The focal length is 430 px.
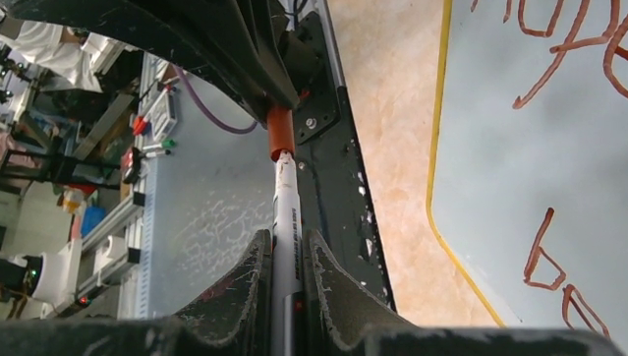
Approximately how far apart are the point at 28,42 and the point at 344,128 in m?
1.262

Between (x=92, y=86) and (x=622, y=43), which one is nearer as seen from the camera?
(x=622, y=43)

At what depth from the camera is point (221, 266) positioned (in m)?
0.583

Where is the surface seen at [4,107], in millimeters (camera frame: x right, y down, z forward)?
(-2029, -460, 2702)

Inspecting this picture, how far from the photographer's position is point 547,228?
209 mm

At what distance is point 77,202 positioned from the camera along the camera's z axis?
12.496 feet

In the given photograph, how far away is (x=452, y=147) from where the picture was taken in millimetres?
271

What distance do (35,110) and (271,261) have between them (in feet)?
11.376

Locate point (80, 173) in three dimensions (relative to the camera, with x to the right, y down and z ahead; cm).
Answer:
(-180.0, -3.4, 320.1)

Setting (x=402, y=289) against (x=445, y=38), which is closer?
(x=445, y=38)

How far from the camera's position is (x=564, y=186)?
0.187 metres

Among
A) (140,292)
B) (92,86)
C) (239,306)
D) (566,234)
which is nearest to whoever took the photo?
(239,306)

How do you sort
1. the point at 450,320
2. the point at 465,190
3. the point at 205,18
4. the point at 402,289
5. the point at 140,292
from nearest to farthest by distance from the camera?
the point at 205,18, the point at 465,190, the point at 450,320, the point at 402,289, the point at 140,292

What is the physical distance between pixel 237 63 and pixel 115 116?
3.419m

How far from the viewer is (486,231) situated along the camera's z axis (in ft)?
0.875

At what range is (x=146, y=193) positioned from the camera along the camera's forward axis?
2.768 feet

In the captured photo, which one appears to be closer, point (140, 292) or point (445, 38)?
point (445, 38)

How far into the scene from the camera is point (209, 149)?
704 millimetres

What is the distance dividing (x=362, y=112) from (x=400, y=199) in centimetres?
12.2

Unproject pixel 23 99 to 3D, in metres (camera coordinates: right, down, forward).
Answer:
(-1.764, -0.473, 2.506)

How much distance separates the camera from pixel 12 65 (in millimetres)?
2530

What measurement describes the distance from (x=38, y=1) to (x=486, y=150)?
0.699 ft

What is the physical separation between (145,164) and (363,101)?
1.906ft
